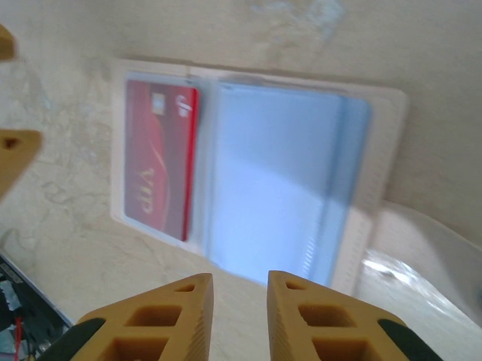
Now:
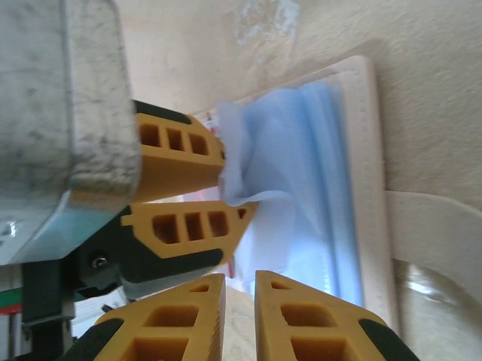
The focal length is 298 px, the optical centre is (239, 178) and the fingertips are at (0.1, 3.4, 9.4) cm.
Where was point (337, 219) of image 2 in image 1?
[333, 214]
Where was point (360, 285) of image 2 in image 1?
[336, 266]
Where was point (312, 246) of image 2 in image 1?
[300, 233]
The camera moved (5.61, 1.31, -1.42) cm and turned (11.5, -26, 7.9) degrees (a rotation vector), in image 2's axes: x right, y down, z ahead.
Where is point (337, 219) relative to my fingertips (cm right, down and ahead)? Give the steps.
Same point in image 1: (333, 214)
Lens distortion: small
With the camera's turn undone = (333, 214) rotated by (-11.5, 26, -7.9) degrees = (545, 270)
Disparity in x = 545 - 337 = 208 px
Pixels from centre = 545 - 239 = 306 px
Depth = (focal length × move right - pixels from centre × move ahead) / disparity = (298 × 5.61 - 306 × (-1.42)) / 208 = (1671.78 - (-434.52)) / 208 = 2106.3 / 208 = 10.1 cm
Right of the camera = (x - centre x) × depth / focal length = (337 - 239) × 10.1 / 298 = 3.3 cm
Down from the camera = (y - centre y) × depth / focal length = (219 - 178) × 10.1 / 298 = 1.4 cm
Offset = (right, down, depth) - fingertips = (3.3, 1.4, 10.1) - (0.1, 3.4, 9.4) = (3.2, -2.0, 0.7) cm
Between the fingers? no
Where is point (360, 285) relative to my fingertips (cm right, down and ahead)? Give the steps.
Same point in image 1: (336, 266)
Lens distortion: small
With the camera's turn undone = (336, 266) rotated by (-11.5, 26, -7.9) degrees = (575, 350)
Disparity in x = 575 - 360 = 215 px
Pixels from centre = 575 - 239 = 336 px
Depth = (focal length × move right - pixels from centre × move ahead) / disparity = (298 × 5.61 - 336 × (-1.42)) / 215 = (1671.78 - (-477.12)) / 215 = 2148.9 / 215 = 10.0 cm
Right of the camera = (x - centre x) × depth / focal length = (360 - 239) × 10.0 / 298 = 4.1 cm
Down from the camera = (y - centre y) × depth / focal length = (285 - 178) × 10.0 / 298 = 3.6 cm
Offset = (right, down, depth) - fingertips = (4.1, 3.6, 10.0) - (0.1, 3.4, 9.4) = (4.0, 0.2, 0.6) cm
Between the fingers? maybe
